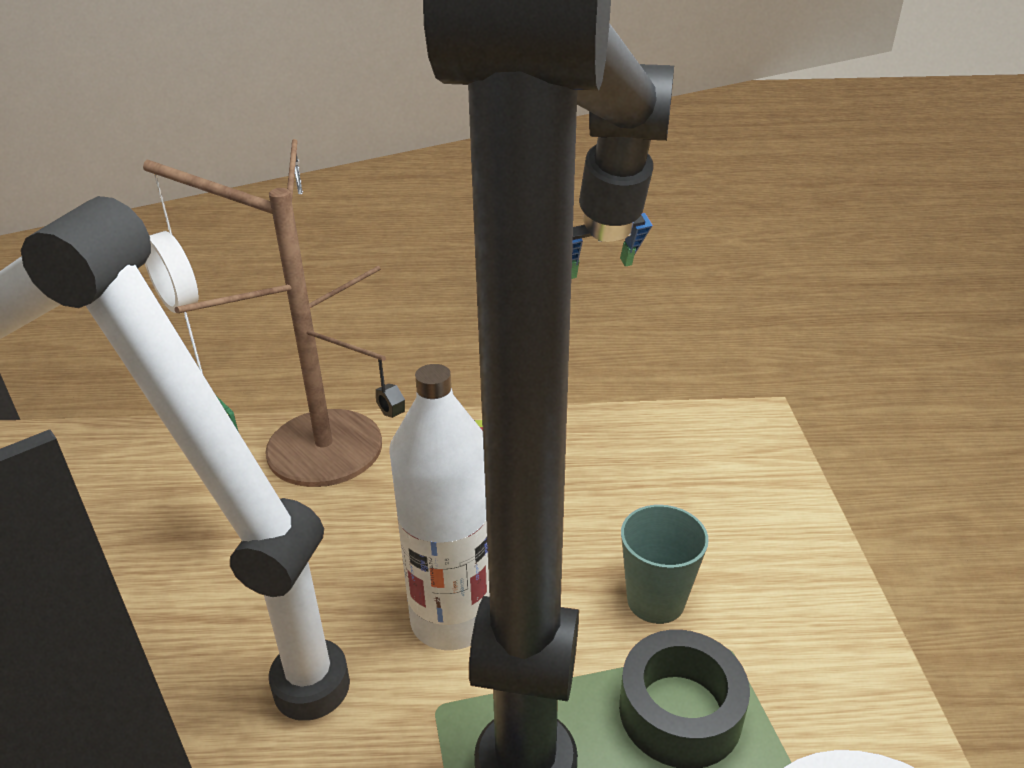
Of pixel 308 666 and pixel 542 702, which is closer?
pixel 542 702

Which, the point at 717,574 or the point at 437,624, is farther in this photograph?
the point at 717,574

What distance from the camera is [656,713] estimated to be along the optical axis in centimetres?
74.9

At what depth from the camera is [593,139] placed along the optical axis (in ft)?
13.199

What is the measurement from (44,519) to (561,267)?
0.266m

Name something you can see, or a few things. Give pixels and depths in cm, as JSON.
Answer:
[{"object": "cup", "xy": [663, 545], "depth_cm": 91.2}]

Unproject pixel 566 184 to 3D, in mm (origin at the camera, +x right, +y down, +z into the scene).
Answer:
(27, -98, 418)

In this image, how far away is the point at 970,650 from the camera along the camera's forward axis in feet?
5.453

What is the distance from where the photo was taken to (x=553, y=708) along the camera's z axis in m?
0.675

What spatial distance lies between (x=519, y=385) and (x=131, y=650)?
24.1 centimetres

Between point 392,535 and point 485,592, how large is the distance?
0.628ft

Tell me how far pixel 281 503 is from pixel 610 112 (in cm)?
40.4

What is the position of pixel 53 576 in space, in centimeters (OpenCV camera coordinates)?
(-20.4, 8.6, 38.0)

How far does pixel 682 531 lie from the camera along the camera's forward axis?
89.3cm

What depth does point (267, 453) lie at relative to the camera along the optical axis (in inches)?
43.37

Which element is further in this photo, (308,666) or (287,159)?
(287,159)

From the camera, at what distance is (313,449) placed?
43.55 inches

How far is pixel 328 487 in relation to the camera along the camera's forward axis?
1.067 meters
